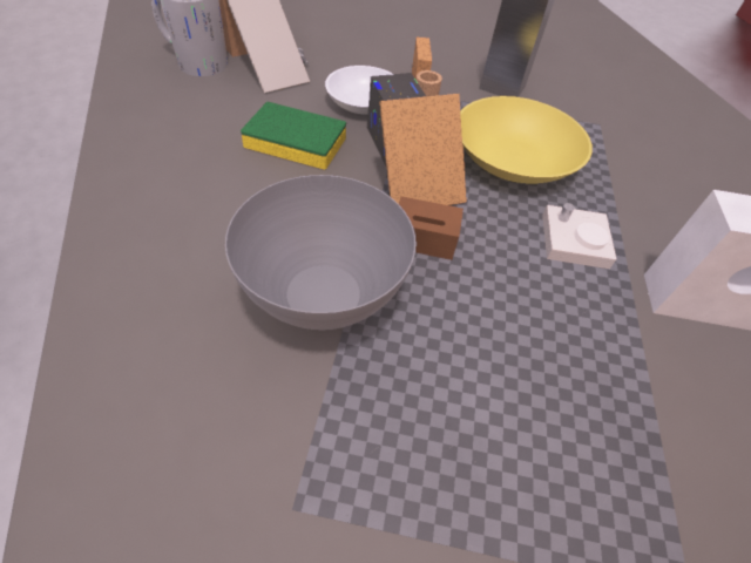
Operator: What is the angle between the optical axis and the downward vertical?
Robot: 39 deg
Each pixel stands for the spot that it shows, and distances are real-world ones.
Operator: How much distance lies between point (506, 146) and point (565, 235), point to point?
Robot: 16.6 centimetres
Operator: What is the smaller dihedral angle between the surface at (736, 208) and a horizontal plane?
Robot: 0 deg
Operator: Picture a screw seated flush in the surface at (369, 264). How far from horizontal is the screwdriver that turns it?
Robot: 39 deg
